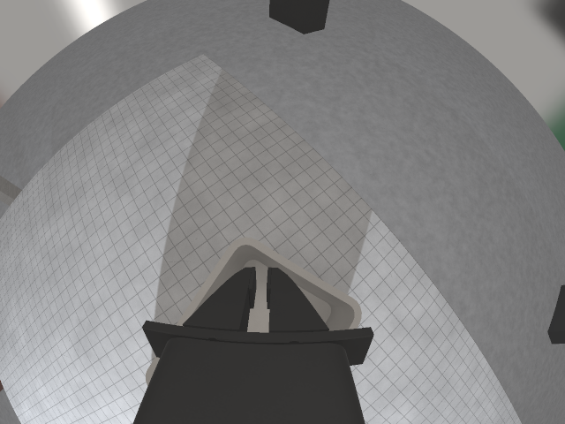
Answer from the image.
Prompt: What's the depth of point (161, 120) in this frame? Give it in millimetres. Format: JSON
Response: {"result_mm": 328}

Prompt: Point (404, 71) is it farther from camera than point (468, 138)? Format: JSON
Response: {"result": true}

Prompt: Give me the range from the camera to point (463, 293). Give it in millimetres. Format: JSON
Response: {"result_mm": 974}

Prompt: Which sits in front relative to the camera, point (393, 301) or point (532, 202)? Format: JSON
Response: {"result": "point (393, 301)"}

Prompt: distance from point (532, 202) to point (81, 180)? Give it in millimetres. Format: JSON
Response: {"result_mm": 2692}

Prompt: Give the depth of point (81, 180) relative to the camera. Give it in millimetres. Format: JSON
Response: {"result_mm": 285}

